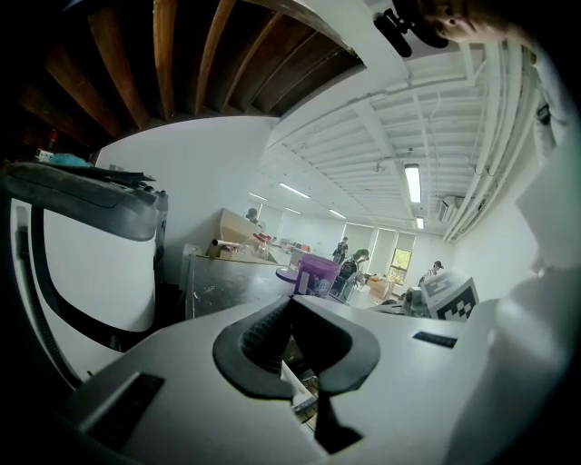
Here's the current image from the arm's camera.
[INFO] foreground pick, the surface at (x=251, y=148) vs the surface at (x=281, y=150): surface at (x=251, y=148)
[INFO] the surface at (x=280, y=125) distance to camera (metres): 1.55
[INFO] camera-nearest of the surface at (x=191, y=117) and the surface at (x=398, y=238): surface at (x=191, y=117)
[INFO] distance from camera to the surface at (x=361, y=238) (metres): 4.71
